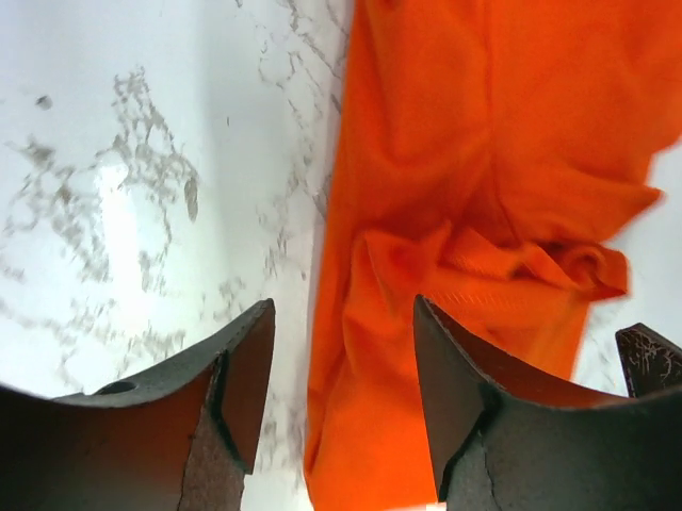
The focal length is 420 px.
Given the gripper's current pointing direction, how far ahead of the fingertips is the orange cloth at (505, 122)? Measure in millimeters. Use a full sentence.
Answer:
Along the gripper's pointing direction, the orange cloth at (505, 122) lies ahead of the fingertips by 86 millimeters.
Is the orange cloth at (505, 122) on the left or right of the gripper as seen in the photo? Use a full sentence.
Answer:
Relative to the gripper, the orange cloth at (505, 122) is on the right.
